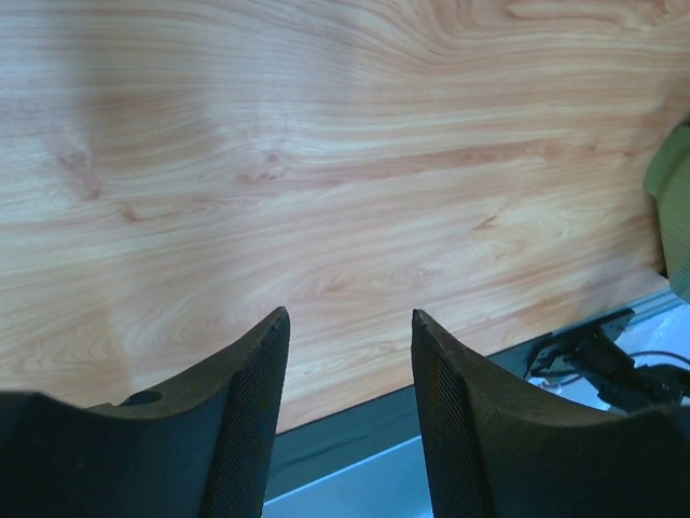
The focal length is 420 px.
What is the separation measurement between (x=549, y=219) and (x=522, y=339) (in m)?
0.192

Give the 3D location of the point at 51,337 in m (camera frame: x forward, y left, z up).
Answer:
(0.233, 0.169, -0.042)

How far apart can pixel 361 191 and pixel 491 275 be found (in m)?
0.189

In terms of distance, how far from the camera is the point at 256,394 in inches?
3.79

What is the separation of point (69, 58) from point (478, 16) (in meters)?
0.201

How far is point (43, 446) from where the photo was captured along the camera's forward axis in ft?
0.116

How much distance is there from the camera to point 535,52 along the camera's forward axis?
26.3cm

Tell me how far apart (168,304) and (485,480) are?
23.1cm

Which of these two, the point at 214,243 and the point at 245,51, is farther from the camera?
the point at 214,243

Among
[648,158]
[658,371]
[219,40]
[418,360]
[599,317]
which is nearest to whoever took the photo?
[418,360]

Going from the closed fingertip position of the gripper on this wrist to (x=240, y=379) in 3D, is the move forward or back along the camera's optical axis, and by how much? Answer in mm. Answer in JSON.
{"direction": "back", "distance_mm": 64}

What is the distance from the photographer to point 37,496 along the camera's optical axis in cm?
3.5

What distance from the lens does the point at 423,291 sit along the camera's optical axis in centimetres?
36.4

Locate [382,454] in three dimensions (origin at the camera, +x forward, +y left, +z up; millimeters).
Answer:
(524, -37, -241)

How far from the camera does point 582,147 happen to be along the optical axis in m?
0.341

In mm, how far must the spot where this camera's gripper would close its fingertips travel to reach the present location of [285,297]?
153

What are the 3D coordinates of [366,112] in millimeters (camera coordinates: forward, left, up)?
(236, -8, 84)

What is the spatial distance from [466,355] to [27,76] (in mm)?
190

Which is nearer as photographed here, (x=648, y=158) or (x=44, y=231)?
(x=44, y=231)

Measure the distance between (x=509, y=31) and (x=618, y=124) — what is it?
0.537ft

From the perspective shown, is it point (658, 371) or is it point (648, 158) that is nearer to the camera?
point (648, 158)

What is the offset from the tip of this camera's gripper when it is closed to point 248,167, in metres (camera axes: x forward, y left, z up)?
(0.076, 0.054, 0.071)

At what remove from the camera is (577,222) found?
0.410m

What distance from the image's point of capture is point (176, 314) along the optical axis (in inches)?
10.30

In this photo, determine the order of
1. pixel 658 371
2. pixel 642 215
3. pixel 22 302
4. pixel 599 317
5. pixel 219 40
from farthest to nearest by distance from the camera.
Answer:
pixel 599 317
pixel 658 371
pixel 642 215
pixel 22 302
pixel 219 40

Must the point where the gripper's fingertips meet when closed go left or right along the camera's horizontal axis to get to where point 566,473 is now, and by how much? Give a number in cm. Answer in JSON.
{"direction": "right", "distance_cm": 2.6}

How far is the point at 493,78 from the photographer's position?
26.0 cm
